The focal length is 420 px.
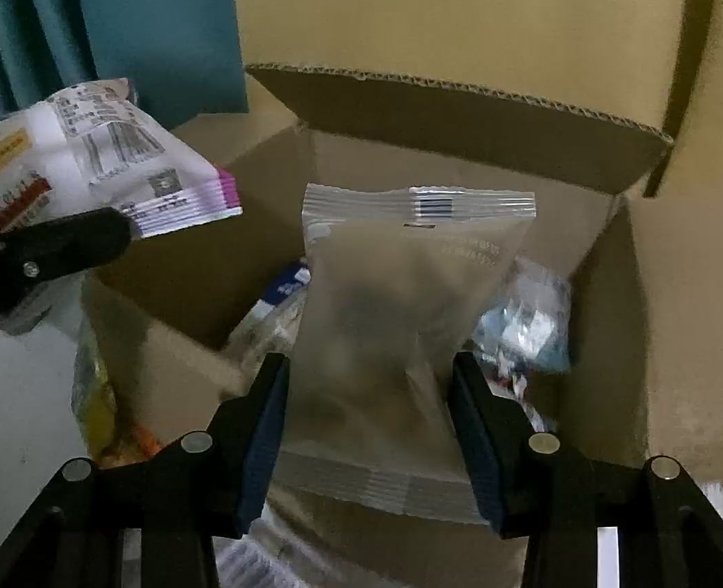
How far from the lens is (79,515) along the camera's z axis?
5.3 centimetres

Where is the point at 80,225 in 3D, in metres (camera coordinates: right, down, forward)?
(-0.089, -0.019, 0.111)

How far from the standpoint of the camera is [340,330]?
0.11 meters

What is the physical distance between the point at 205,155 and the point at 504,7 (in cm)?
23.8

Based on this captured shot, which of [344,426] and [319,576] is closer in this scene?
[344,426]

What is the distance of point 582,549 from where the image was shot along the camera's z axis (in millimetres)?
49

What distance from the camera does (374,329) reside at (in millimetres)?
109

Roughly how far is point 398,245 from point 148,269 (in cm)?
18.3

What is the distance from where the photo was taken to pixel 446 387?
0.335ft

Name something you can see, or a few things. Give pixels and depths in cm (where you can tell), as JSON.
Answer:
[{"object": "crimped top seal", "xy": [411, 205]}, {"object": "open brown cardboard box", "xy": [711, 325], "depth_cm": 14.9}]

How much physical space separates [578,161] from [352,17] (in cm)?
18.3

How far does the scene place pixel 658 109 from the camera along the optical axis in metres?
0.21

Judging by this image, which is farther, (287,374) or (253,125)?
(253,125)

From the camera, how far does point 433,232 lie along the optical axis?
11.6cm

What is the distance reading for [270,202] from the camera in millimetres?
330

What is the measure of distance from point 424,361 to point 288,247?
0.931 ft

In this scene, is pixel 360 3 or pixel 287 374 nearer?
pixel 287 374

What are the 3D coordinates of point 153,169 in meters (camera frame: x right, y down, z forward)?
(-0.069, -0.039, 0.122)
